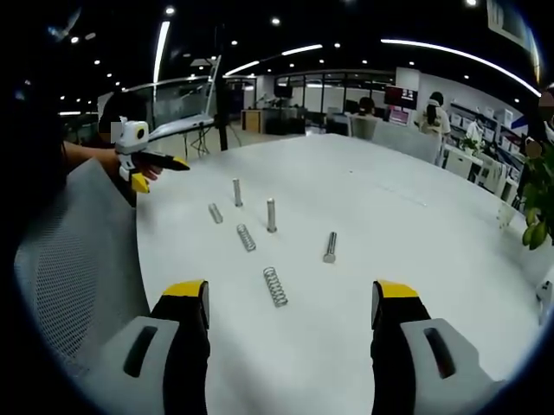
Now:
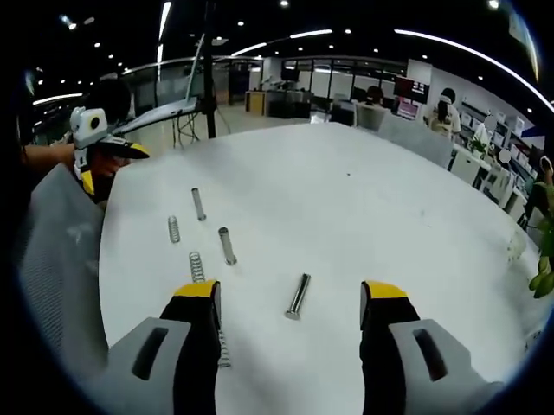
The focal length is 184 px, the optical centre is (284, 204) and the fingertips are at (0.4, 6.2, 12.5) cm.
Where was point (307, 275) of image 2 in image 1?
[334, 233]
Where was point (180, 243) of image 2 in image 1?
[223, 223]
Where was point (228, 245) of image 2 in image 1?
[272, 215]
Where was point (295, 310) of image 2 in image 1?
[332, 253]
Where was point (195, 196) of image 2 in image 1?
[235, 186]
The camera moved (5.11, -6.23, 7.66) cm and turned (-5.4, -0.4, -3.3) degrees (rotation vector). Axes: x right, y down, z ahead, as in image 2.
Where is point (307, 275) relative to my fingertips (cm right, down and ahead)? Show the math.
Match in image 1: (334, 233)
Lens distortion: small
Without the rotation = (334, 233) rotated by (5.4, 0.4, 3.3) degrees = (334, 218)
Parallax in y = 218 - 275 = -57 px
Pixels from centre = 218 - 204 = 14 px
Depth = (focal length × move down - pixels from centre × move ahead) / parallax = (184 × (-6.23) - 14 × 7.66) / (-57) = (-1146.32 - 107.24) / (-57) = -1253.56 / (-57) = 22.0 cm
Right of the camera ≈ 3.0 cm
Down from the camera ≈ 9.0 cm
From the fingertips = (right, down, depth) - fingertips = (3.0, 9.0, 22.0) - (0.4, 6.2, 12.5) = (2.6, 2.8, 9.5) cm
Would closing now pinch that exact spot? no
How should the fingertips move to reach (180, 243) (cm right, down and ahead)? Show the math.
Match in image 1: (223, 223)
Lens distortion: too large to triangulate
Estimated depth ≈ 24.4 cm
Right of the camera ≈ -15.8 cm
Down from the camera ≈ 5.9 cm
From the fingertips = (right, down, depth) - fingertips = (-15.8, 5.9, 24.4) - (0.4, 6.2, 12.5) = (-16.2, -0.3, 11.9) cm
Would closing now pinch that exact spot? no
